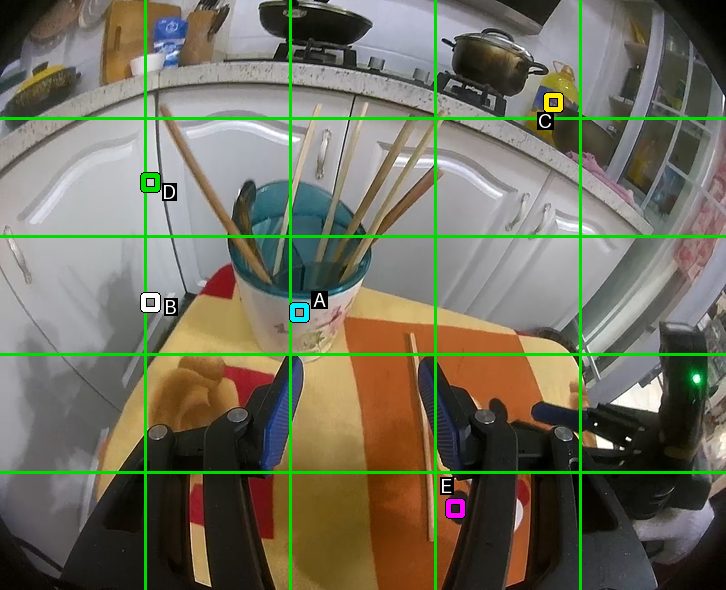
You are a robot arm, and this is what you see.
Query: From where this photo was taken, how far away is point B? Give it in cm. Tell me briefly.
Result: Somewhere near 62 cm.
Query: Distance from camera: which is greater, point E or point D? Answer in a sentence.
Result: Point D is deeper.
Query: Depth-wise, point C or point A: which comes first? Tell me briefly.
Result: Closer: point A
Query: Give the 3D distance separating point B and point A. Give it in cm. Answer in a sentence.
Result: That's roughly 68 cm.
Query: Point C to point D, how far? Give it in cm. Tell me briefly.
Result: Close to 125 cm.
